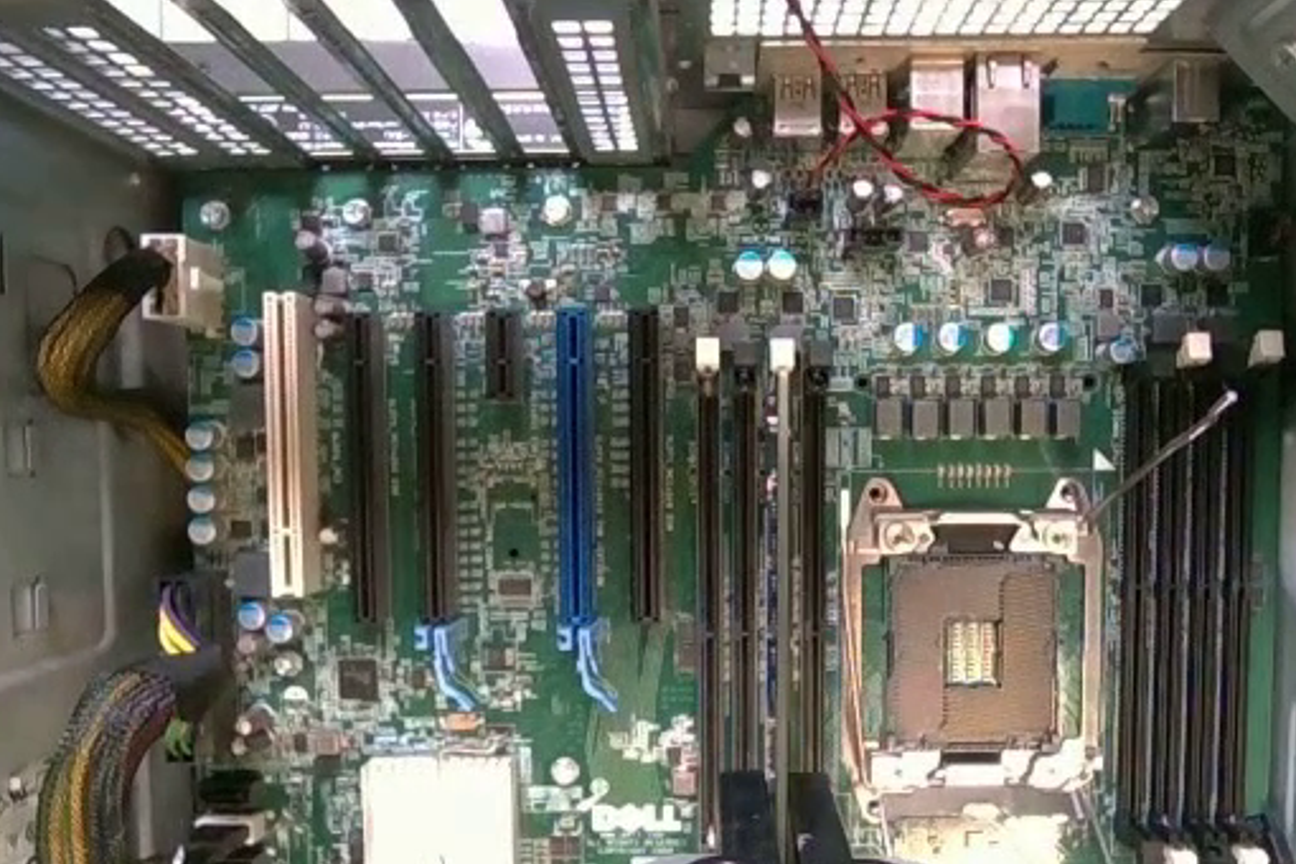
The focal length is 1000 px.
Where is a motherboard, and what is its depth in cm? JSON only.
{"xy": [616, 489], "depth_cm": 29.4}
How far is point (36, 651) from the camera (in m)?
0.239
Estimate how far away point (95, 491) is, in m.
0.262
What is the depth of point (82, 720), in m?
0.218
